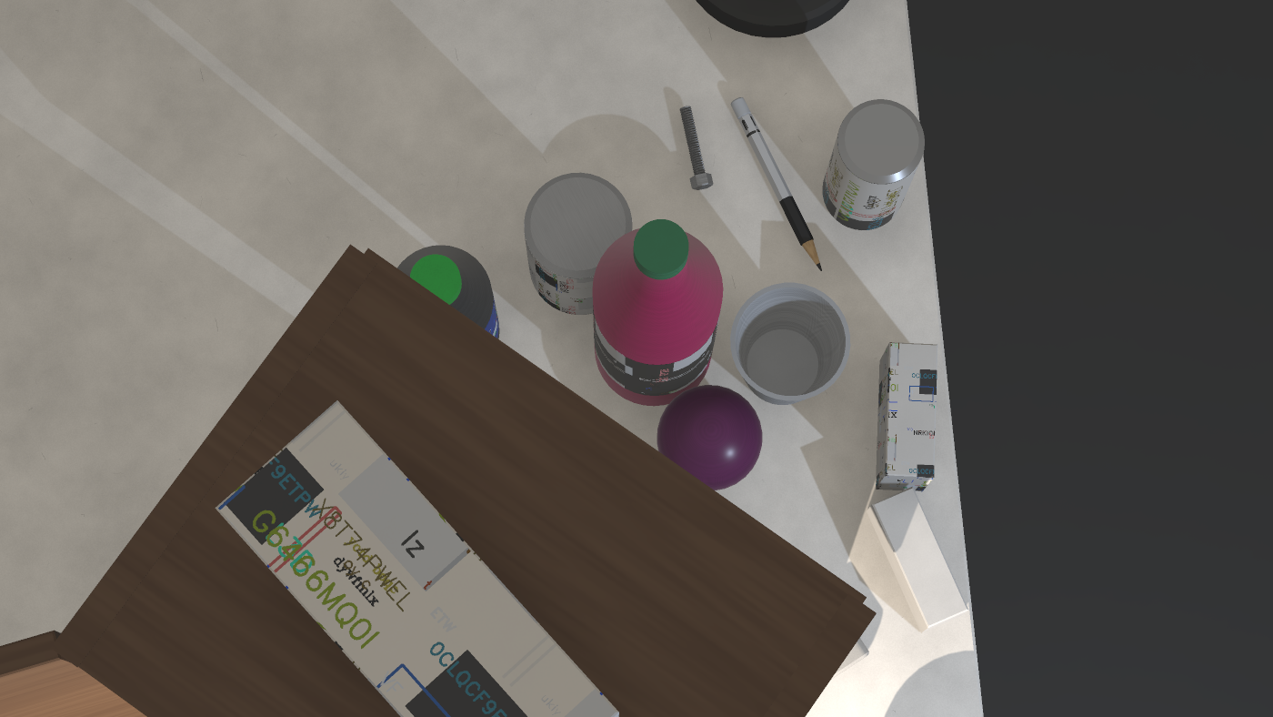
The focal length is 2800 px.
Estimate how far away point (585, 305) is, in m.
1.780
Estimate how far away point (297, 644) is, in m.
1.292
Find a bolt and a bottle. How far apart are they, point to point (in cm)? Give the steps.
Bolt: at (695, 152), depth ≈ 182.6 cm
Bottle: at (656, 312), depth ≈ 158.7 cm
Gap in the image plane ≈ 11.1 cm
Depth gap = 182.6 - 158.7 = 23.9 cm
Total distance = √(gap in the image plane² + depth gap²) = √(11.1² + 23.9²) = 26.4 cm
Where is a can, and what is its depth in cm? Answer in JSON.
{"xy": [572, 237], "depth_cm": 169.9}
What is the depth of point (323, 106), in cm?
183.8
